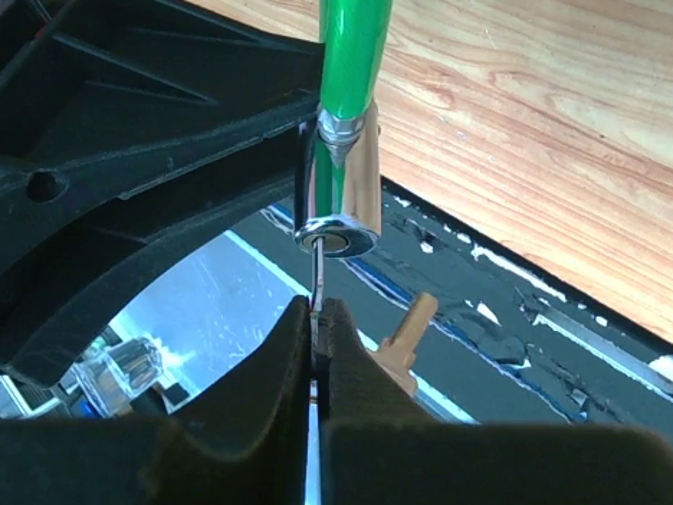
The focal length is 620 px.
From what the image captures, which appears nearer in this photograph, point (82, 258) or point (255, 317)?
point (82, 258)

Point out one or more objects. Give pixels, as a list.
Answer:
- green cable lock (340, 183)
- key (318, 274)

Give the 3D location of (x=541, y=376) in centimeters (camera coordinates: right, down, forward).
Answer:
(9.8, 5.9, 29.5)

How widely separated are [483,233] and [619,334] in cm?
7.0

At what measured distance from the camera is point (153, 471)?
0.03 meters

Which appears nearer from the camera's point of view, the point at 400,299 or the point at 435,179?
the point at 435,179

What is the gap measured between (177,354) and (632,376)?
24.29 inches

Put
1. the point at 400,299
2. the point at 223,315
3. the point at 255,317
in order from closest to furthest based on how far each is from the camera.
the point at 400,299 < the point at 255,317 < the point at 223,315

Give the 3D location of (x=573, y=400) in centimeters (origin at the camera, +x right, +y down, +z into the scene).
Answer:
(10.9, 6.8, 28.4)

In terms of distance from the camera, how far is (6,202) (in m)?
0.14

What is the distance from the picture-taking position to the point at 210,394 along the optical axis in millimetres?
88

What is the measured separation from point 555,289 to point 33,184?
0.21m

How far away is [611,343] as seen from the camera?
254 millimetres

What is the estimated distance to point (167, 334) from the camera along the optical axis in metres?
0.76

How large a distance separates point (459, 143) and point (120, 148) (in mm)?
160

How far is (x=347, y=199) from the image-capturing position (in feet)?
0.47

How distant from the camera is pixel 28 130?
0.511 feet

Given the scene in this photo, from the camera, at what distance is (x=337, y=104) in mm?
132
